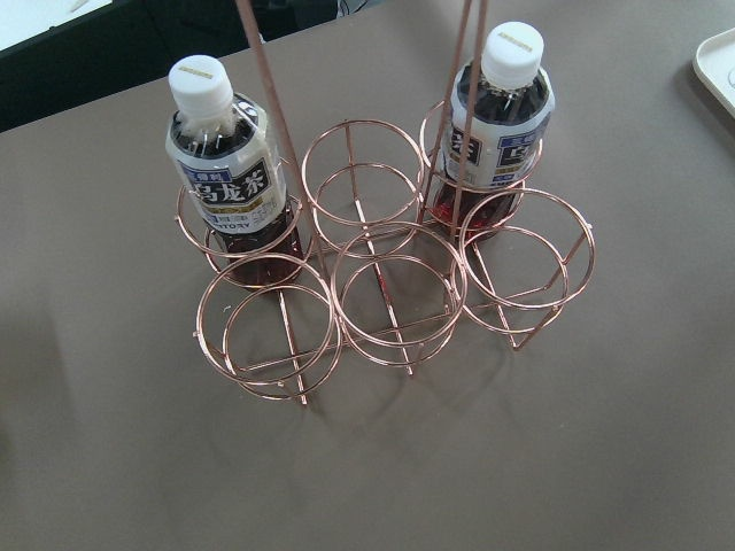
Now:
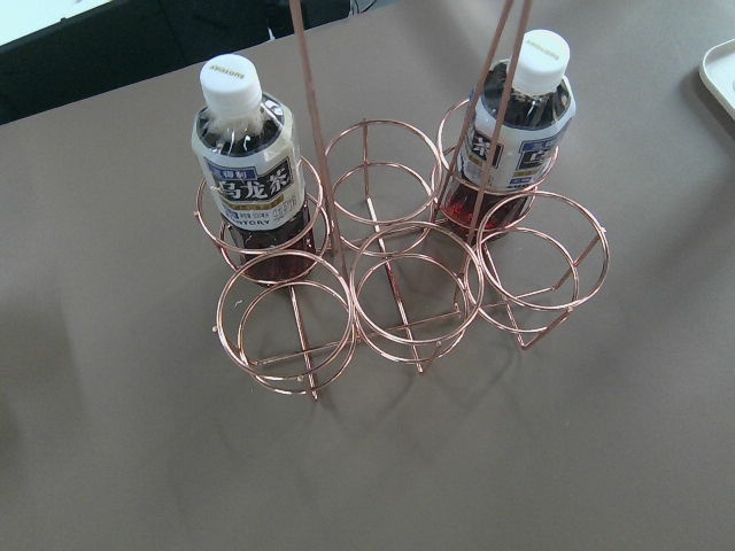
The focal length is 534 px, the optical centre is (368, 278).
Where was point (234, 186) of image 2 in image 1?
[210, 189]
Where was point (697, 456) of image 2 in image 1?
[695, 457]
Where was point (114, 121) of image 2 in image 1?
[103, 128]
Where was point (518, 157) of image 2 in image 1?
[498, 154]
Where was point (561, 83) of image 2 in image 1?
[537, 76]
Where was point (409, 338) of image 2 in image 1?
[397, 340]
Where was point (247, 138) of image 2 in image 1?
[219, 139]
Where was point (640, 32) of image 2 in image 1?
[632, 26]
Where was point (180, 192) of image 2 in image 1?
[169, 198]
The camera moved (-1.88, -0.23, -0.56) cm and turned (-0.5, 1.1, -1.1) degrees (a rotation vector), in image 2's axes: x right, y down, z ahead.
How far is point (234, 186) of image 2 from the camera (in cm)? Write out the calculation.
In image 1: (210, 189)
Lens distortion: small
Without the rotation = (210, 189) rotated by (0.5, -1.1, 1.1) degrees = (200, 181)
Parallax in x = 200 - 234 = -34 px
Pixels from centre = 200 - 368 = -168 px
Depth = (focal length * move right - pixels from centre * move ahead) / parallax = (534 * (-1.88) - (-168) * (-0.56)) / (-34) = (-1003.92 - 94.08) / (-34) = -1098 / (-34) = 32.3 cm
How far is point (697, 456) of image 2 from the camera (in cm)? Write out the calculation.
In image 1: (695, 457)
Lens distortion: small
Without the rotation = (695, 457) rotated by (0.5, -1.1, 1.1) degrees = (677, 456)
Parallax in x = 677 - 697 = -20 px
Pixels from centre = 677 - 368 = 309 px
Depth = (focal length * move right - pixels from centre * move ahead) / parallax = (534 * (-1.88) - 309 * (-0.56)) / (-20) = (-1003.92 - (-173.04)) / (-20) = -830.88 / (-20) = 41.5 cm
